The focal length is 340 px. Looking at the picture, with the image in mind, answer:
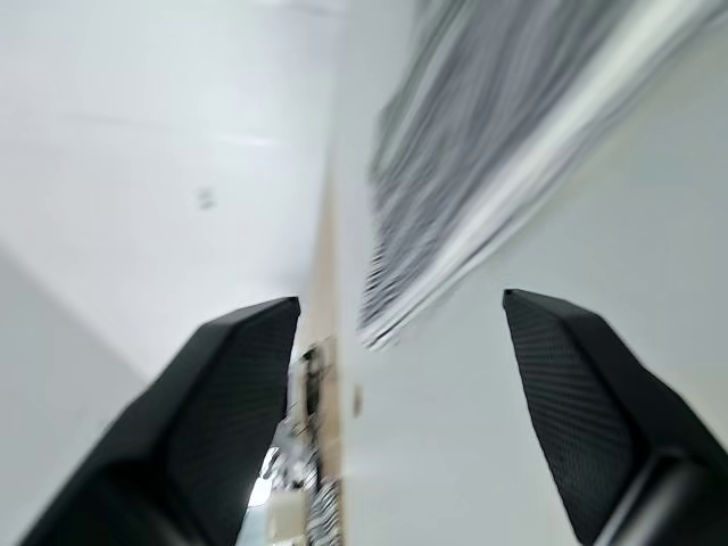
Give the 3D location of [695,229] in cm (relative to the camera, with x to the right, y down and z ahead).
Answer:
(9.1, -1.8, 9.9)

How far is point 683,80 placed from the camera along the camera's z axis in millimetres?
104

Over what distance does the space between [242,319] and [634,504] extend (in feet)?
0.244

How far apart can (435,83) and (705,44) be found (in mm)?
211

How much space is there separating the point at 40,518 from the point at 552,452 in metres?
0.087

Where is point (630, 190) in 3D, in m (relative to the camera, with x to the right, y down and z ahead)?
(0.086, -0.035, 0.118)

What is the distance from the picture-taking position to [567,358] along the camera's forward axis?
67mm

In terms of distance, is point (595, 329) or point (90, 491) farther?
point (595, 329)

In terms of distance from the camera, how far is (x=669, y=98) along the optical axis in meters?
0.108

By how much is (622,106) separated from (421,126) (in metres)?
0.195

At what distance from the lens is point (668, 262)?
0.345ft

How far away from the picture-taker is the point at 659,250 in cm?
10.8

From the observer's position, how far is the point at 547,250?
151 mm

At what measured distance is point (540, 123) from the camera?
161 millimetres

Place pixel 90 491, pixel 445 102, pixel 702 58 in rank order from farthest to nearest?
pixel 445 102 > pixel 702 58 > pixel 90 491

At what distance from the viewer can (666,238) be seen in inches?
4.18

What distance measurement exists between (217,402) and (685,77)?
156mm

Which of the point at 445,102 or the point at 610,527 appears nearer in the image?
the point at 610,527

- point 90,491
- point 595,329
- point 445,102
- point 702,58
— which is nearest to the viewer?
point 90,491

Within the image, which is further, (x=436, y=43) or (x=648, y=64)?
(x=436, y=43)

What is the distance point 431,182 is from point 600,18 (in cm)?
14.1

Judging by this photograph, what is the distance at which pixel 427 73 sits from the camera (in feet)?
0.973

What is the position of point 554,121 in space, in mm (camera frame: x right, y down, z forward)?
(78, -75, 153)
